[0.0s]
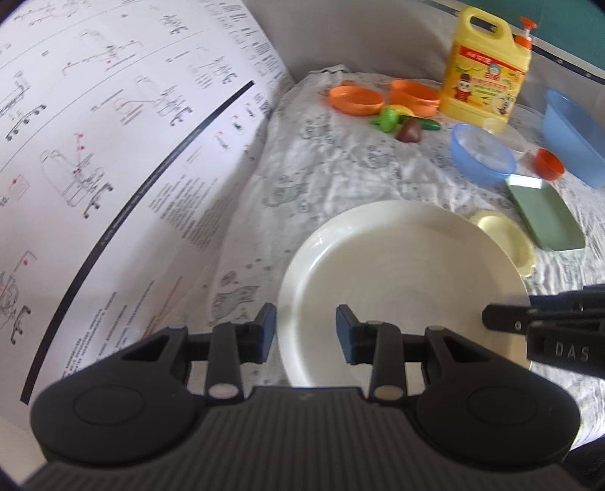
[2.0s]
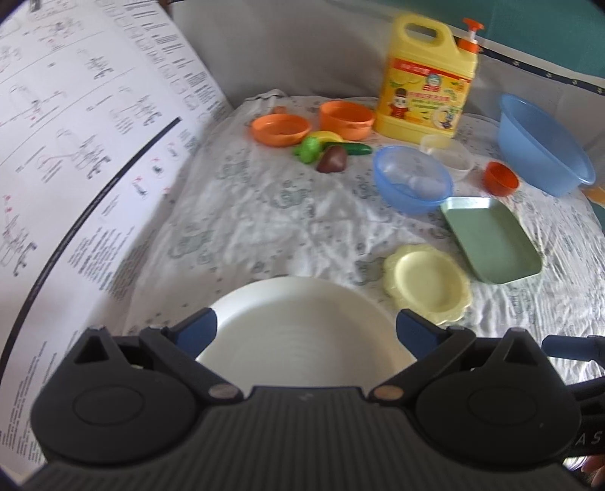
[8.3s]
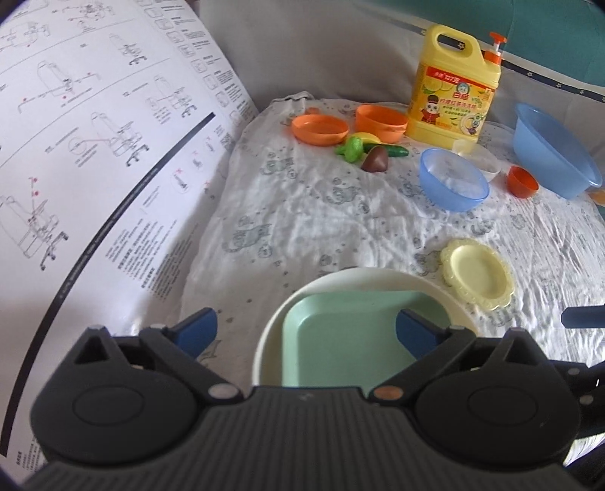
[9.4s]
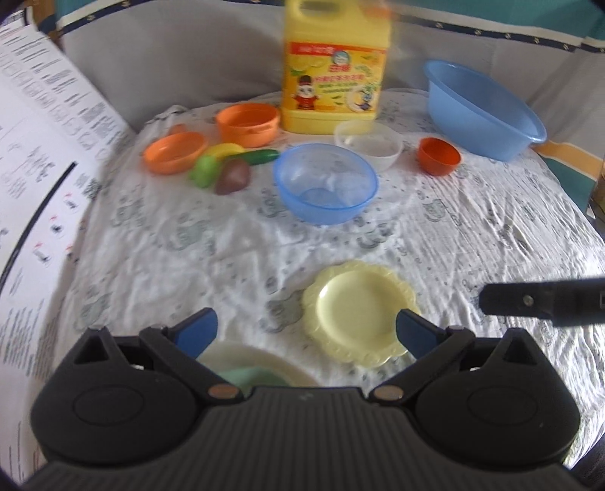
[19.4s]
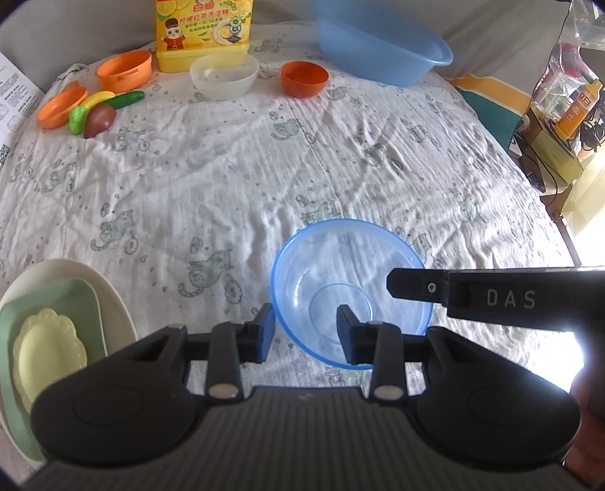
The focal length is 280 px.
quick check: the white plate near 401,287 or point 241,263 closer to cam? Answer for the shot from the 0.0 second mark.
the white plate near 401,287
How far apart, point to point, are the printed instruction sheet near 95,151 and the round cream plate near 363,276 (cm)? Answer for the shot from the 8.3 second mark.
30.5 centimeters
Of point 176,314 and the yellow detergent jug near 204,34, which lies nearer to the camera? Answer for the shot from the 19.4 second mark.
point 176,314
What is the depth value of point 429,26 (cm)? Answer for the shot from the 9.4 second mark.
39.9 centimeters
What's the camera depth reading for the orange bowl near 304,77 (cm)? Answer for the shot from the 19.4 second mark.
35.3 centimeters
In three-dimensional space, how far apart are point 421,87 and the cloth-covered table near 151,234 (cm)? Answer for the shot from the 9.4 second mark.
56.9 centimeters
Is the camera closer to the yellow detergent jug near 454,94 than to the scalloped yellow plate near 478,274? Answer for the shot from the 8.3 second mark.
no
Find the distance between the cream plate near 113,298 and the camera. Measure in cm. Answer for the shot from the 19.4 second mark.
16.3 centimeters
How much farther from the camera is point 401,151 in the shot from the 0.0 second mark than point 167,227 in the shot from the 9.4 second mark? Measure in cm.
7.7 centimeters
